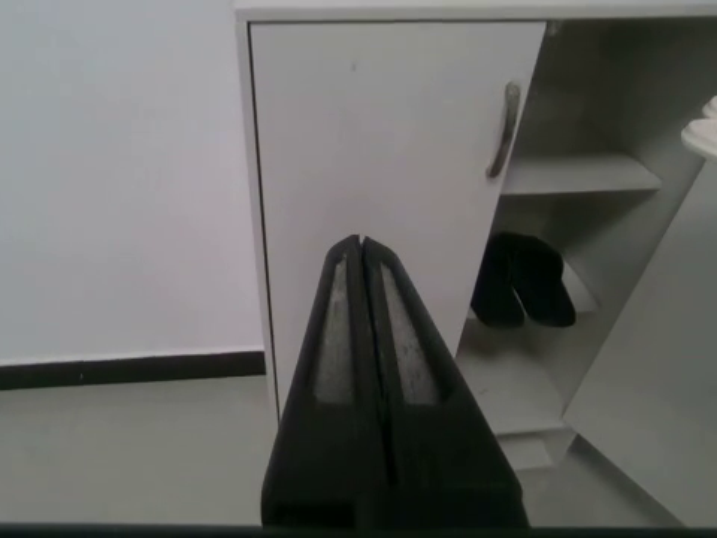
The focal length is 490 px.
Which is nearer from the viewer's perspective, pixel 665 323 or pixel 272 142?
pixel 272 142

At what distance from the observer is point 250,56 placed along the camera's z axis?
0.37 metres

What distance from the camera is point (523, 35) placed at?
0.40m

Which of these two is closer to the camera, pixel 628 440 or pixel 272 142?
pixel 272 142

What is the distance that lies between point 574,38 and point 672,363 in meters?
0.44

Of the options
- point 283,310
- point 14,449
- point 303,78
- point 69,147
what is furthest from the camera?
point 14,449

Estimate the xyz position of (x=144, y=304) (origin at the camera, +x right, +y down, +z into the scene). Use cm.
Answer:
(-37.5, 6.1, 82.9)

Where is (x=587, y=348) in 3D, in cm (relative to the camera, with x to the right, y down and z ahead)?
(34.0, 11.9, 75.1)

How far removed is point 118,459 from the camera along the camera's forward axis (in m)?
0.83

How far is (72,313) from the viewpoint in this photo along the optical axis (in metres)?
0.82

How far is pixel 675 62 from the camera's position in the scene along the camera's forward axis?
0.58 metres

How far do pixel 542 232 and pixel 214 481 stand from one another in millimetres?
706

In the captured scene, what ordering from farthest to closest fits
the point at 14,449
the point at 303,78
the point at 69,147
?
1. the point at 14,449
2. the point at 69,147
3. the point at 303,78

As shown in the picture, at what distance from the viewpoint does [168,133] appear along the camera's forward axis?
25.88 inches

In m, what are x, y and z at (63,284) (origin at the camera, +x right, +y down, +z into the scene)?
(-0.492, 0.026, 0.778)

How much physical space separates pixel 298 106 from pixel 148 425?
0.72 m

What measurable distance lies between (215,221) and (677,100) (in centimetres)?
61.8

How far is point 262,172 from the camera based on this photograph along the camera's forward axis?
42.7 centimetres

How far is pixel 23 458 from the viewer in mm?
816

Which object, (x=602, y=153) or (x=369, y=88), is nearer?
(x=369, y=88)

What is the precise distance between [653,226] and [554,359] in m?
0.31

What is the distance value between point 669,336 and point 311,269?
0.45 meters

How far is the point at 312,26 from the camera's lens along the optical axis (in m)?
0.36
